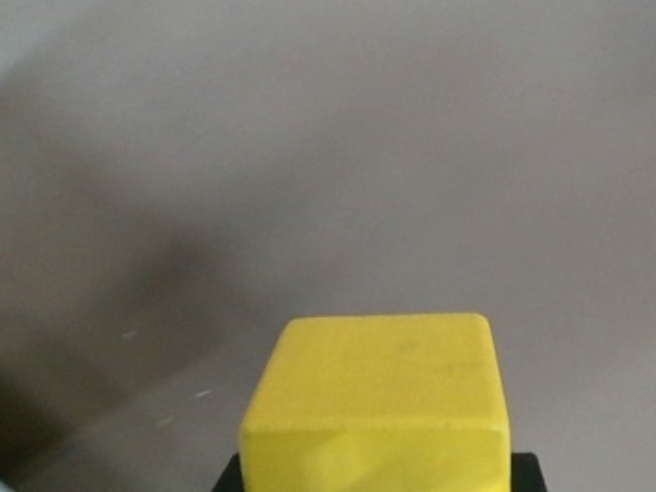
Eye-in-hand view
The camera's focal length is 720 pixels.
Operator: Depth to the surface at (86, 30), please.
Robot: 356 millimeters
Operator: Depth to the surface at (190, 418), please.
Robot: 451 millimeters
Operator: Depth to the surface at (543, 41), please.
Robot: 338 millimeters
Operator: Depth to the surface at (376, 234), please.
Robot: 390 millimeters
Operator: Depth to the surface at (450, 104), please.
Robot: 356 millimeters
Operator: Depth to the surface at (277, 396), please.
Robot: 134 millimeters
